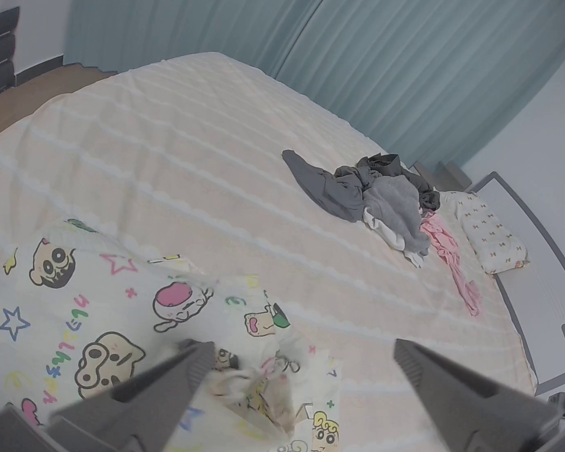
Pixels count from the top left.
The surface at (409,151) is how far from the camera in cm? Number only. 149.1
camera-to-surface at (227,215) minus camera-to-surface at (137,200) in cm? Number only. 5.3
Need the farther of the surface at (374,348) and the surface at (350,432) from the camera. surface at (374,348)
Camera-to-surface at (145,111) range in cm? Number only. 34.8
